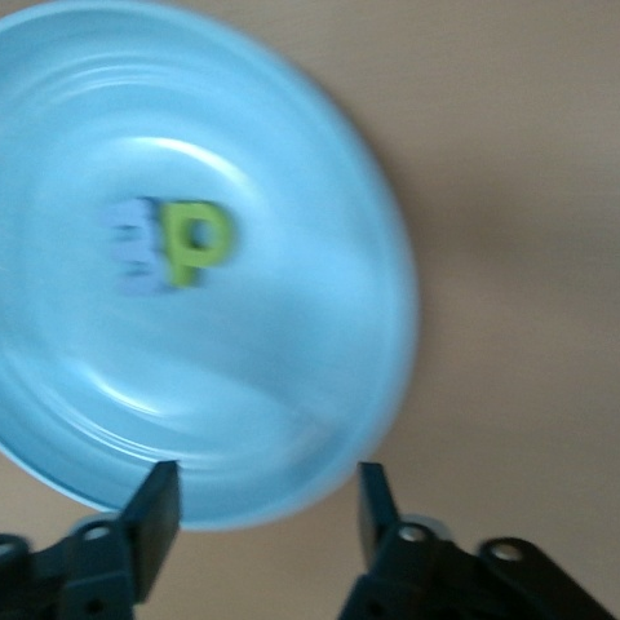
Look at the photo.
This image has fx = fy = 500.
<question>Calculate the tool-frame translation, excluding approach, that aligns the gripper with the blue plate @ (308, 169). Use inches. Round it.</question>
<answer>right by 1 in, up by 4 in</answer>
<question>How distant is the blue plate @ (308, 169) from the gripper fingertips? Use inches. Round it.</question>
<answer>4 in</answer>
